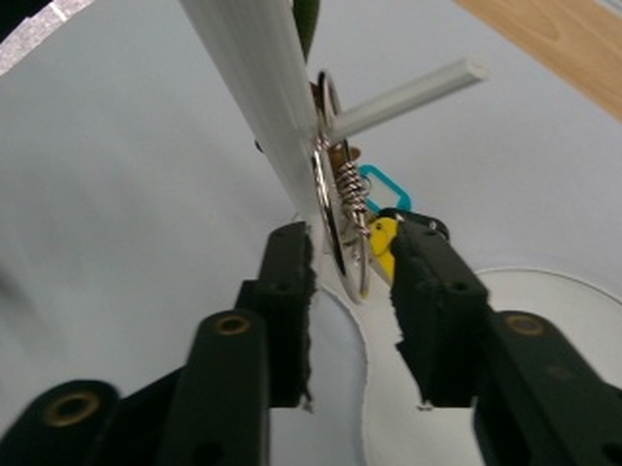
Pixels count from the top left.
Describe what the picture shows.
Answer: A black two-fingered gripper is positioned around metal rings with a yellow item and a blue tag, hanging from a peg on a white stand above a pale surface.
Give the depth of the spot at pixel [409, 92] relative to the camera. Roughly is fine.
Answer: 112 mm
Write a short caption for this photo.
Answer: Gripper reaching for hanging keys
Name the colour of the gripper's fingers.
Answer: Black
How far does point [6, 214] lie from the point of view of this shot? Roughly is fine.
Answer: 312 mm
